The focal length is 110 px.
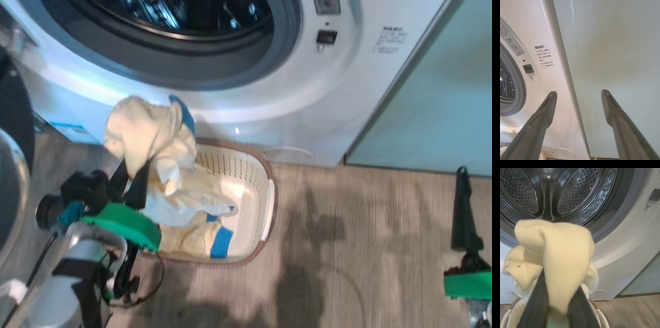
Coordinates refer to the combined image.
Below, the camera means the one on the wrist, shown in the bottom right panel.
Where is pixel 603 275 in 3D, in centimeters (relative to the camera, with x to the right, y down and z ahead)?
(7.0, 8.4, 36.1)

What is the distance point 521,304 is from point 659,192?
1.553 ft

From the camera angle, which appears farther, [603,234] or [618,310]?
[618,310]

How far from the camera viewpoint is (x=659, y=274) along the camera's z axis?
43.5 cm

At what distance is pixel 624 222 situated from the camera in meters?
0.259

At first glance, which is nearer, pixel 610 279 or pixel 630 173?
pixel 630 173

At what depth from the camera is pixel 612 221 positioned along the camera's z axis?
9.78 inches

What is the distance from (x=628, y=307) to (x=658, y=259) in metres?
0.327

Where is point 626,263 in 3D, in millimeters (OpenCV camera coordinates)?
(129, 45, 340)

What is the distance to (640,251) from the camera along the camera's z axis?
313mm

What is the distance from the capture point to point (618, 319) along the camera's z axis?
508mm

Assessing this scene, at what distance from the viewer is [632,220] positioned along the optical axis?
260 mm

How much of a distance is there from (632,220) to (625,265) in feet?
0.467

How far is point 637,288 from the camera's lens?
486 mm

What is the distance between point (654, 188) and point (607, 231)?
11.3 centimetres

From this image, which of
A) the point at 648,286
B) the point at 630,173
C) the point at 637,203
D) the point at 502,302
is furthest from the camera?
the point at 648,286

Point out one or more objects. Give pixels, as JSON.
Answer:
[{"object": "cream garment", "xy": [553, 256]}]

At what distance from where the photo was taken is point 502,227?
20.5 centimetres
